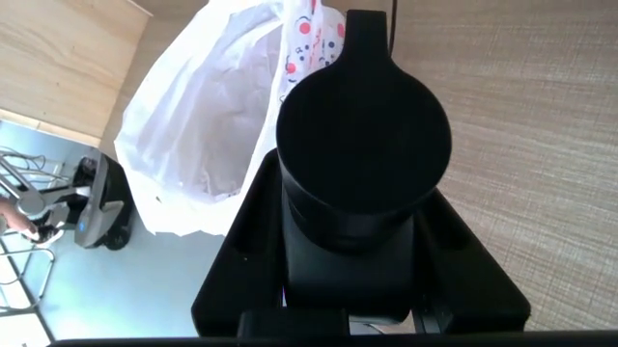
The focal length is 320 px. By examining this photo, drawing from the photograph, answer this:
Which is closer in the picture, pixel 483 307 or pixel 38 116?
pixel 483 307

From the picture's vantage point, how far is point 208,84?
1.502ft

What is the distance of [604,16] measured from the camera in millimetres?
258

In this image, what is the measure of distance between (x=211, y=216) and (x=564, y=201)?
0.341 meters

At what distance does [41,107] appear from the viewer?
62.2 cm

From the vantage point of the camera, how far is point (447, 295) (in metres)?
0.072

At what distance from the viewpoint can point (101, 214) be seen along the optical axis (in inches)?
73.20

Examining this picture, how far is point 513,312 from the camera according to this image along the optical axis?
67mm

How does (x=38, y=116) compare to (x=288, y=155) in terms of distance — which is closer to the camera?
(x=288, y=155)

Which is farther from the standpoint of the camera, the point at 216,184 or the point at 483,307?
the point at 216,184

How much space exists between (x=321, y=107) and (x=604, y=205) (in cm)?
27.8

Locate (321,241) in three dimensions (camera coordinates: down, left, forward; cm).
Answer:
(1.7, -0.4, 7.9)

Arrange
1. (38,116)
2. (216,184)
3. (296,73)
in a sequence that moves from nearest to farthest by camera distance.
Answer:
(296,73) < (216,184) < (38,116)

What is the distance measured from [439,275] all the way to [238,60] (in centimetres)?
45.7

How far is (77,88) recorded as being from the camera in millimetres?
655

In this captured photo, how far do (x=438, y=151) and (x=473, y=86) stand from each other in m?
0.293

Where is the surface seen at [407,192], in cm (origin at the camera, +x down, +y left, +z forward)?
(0.4, -1.9, 6.1)

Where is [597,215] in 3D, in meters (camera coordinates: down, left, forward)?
(0.032, -0.219, 0.234)

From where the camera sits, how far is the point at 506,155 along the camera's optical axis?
28.1 centimetres

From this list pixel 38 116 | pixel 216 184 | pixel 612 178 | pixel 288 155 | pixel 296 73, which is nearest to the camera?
pixel 288 155

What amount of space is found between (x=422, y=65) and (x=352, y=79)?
0.313 meters

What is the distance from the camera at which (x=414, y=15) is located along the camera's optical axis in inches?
14.05

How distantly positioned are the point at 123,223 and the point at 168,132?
1.821m
